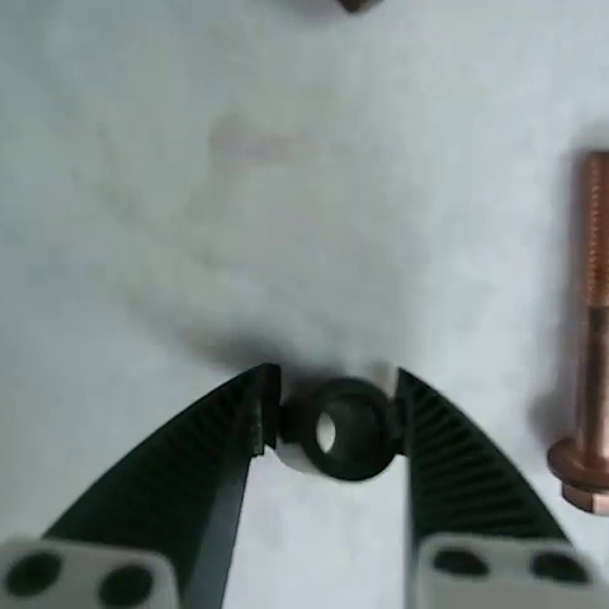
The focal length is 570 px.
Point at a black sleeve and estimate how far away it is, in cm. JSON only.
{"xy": [344, 433], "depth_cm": 12.8}
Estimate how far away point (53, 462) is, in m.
0.135
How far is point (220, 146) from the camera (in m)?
0.111
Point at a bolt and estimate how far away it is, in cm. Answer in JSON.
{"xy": [604, 344], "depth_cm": 11.2}
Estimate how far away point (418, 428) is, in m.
0.109
